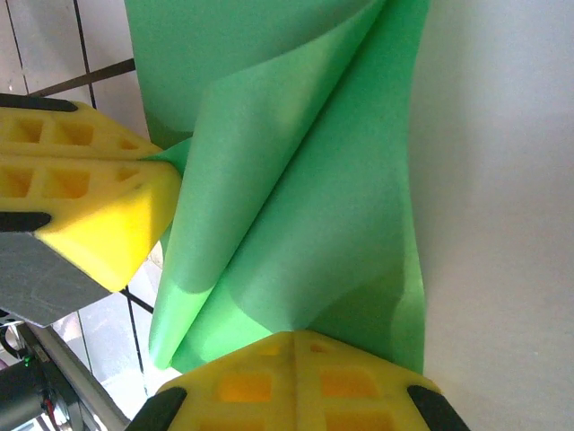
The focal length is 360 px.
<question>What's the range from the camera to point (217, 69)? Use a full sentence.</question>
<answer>Point (217, 69) appears at a camera distance of 0.091 m.</answer>
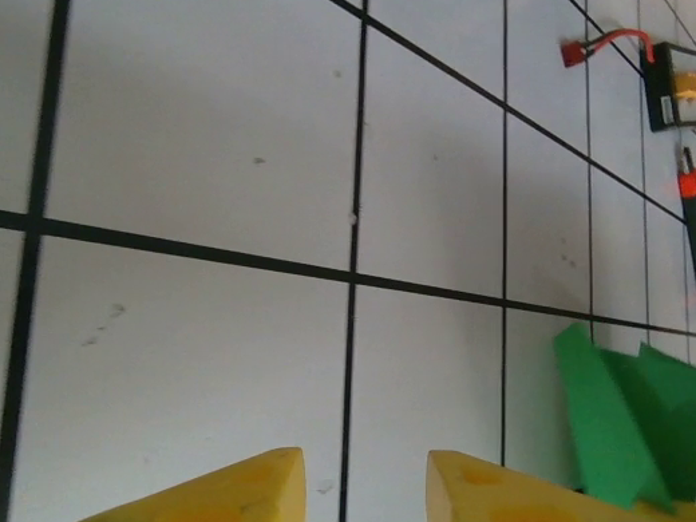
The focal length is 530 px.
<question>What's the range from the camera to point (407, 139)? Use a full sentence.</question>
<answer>Point (407, 139) appears at a camera distance of 0.215 m.</answer>
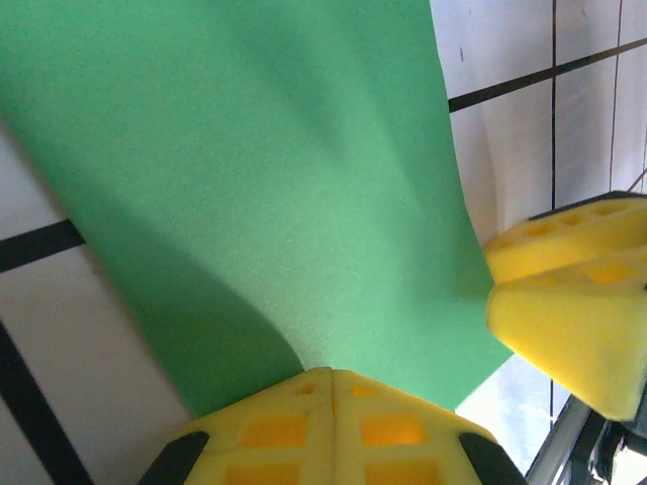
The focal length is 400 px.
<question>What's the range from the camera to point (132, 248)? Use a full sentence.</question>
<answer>Point (132, 248) appears at a camera distance of 0.061 m.</answer>
